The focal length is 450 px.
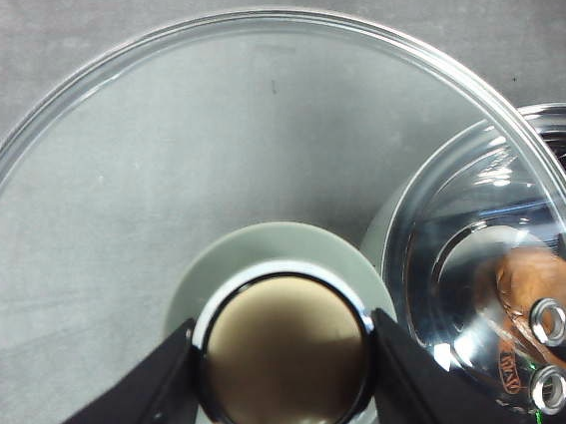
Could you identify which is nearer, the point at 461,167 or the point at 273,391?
the point at 273,391

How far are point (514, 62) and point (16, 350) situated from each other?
1.785 feet

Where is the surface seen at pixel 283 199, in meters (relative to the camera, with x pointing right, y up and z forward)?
(0.000, 0.012, 0.433)

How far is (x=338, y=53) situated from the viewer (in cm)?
46.8

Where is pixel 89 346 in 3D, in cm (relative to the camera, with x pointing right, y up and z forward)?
(-17.2, -12.0, 40.9)

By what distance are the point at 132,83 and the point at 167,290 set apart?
21.9 centimetres

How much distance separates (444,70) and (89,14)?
45.4cm

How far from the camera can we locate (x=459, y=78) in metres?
0.174

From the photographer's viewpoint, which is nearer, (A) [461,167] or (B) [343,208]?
(A) [461,167]

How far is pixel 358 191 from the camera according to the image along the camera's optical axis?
1.411 feet

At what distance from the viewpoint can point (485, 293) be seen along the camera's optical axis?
0.348 m

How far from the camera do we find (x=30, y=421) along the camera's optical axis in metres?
0.396

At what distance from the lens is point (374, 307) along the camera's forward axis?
0.127 m

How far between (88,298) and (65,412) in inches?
3.84

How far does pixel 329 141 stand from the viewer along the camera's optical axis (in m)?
0.445

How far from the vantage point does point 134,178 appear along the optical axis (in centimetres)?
44.9

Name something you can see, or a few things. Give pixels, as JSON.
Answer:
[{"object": "glass lid", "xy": [160, 179]}]

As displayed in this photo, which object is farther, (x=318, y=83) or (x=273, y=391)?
(x=318, y=83)
